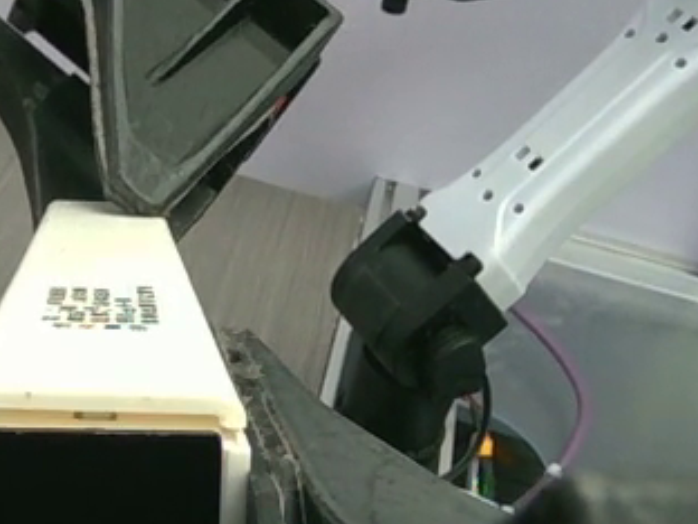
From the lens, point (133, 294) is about 134 millimeters away.
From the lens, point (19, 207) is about 736 millimeters away.
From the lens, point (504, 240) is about 537 millimeters away.
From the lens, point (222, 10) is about 243 millimeters away.
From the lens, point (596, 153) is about 538 millimeters away.
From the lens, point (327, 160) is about 882 millimeters away.
